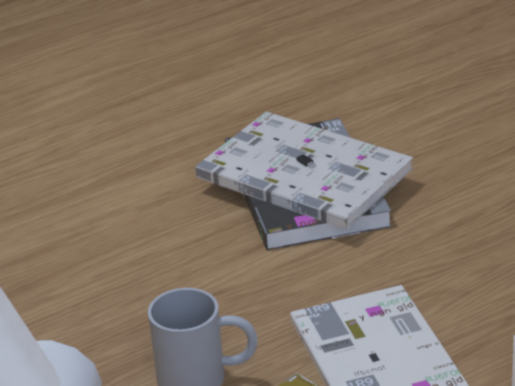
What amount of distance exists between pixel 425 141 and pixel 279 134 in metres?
0.187

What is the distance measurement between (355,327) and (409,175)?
314 mm

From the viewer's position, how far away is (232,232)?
5.914 feet

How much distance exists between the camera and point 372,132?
196.7cm

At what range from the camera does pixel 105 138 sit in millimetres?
1994

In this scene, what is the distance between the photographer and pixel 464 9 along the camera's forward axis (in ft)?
7.322

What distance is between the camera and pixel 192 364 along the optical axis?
5.046ft

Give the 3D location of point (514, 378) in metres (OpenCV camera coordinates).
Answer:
(0.249, 0.180, 1.504)

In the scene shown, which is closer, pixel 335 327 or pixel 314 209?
pixel 335 327

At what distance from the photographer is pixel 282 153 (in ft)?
6.121

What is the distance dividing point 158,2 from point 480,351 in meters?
0.920

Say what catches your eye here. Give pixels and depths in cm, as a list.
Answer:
- mug [195,345]: 152.6 cm

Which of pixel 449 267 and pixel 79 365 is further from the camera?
pixel 449 267

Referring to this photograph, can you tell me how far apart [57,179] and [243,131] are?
238 mm

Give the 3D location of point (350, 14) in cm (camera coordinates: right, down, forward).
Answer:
(13.4, -25.7, 223.9)

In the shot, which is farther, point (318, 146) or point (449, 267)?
point (318, 146)

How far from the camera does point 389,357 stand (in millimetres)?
1579

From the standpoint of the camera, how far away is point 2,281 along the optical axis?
1.749 metres
